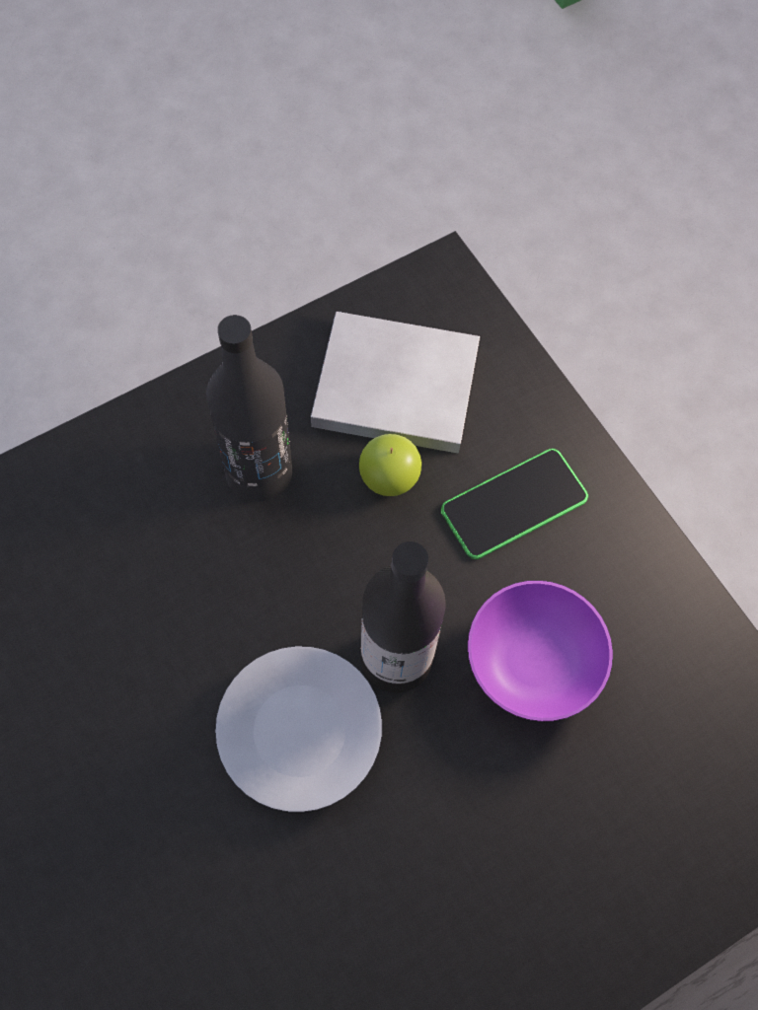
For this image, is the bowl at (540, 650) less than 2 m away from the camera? yes
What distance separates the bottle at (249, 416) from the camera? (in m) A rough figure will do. approximately 1.10 m
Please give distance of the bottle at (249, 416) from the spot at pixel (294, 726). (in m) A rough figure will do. approximately 0.33 m
